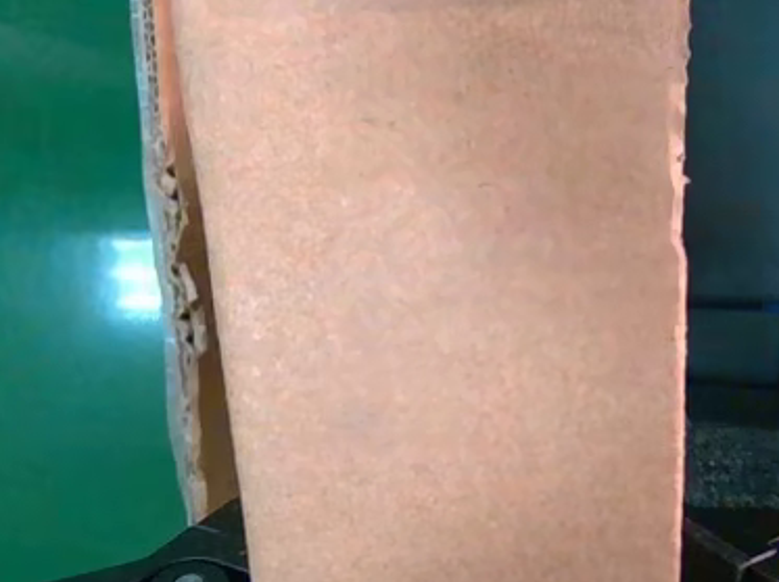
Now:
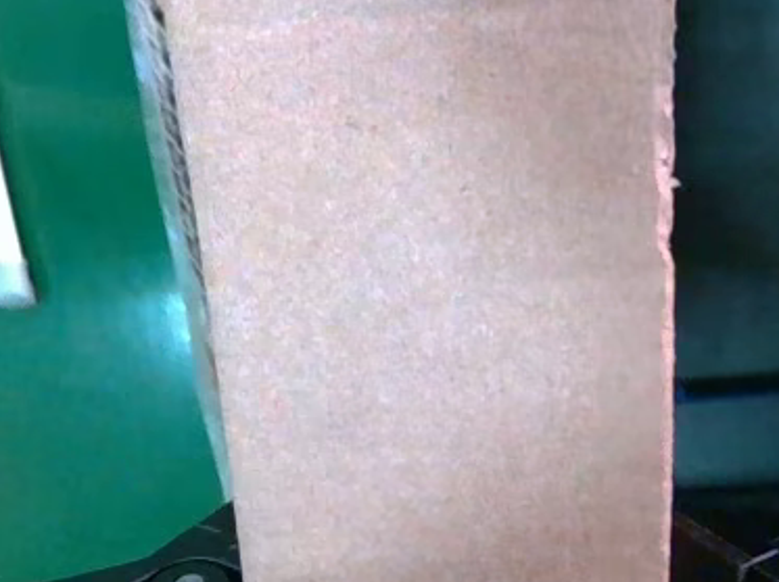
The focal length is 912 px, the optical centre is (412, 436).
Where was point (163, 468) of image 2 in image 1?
[80, 397]
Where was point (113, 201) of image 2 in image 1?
[61, 138]
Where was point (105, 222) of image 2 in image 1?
[51, 156]
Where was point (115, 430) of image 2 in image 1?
[37, 356]
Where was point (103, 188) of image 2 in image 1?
[52, 125]
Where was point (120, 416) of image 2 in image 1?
[43, 343]
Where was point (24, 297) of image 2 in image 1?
out of view
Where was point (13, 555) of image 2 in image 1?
out of view
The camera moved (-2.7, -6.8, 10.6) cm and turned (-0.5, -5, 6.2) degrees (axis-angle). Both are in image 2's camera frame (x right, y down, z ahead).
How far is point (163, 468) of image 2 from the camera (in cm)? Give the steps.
In image 1: (80, 397)
Lens distortion: small
With the camera's turn undone = (80, 397) rotated by (0.5, 5, -6.2) degrees = (165, 421)
Shift in y = 421 - 468 = -47 px
Pixels from centre = 421 - 436 = -15 px
Depth = (focal length · move down - pixels from centre · move ahead) / shift = (912 · (-6.8) - (-15) · 10.6) / (-47) = (-6201.6 - (-159)) / (-47) = -6042.6 / (-47) = 128.6 cm
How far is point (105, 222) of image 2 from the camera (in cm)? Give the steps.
In image 1: (51, 156)
Lens distortion: small
With the camera's turn undone = (51, 156) rotated by (0.5, 5, -6.2) degrees = (112, 191)
Shift in y = 191 - 222 = -31 px
Pixels from centre = 191 - 436 = -245 px
Depth = (focal length · move down - pixels from centre · move ahead) / shift = (912 · (-6.8) - (-245) · 10.6) / (-31) = (-6201.6 - (-2597)) / (-31) = -3604.6 / (-31) = 116.3 cm
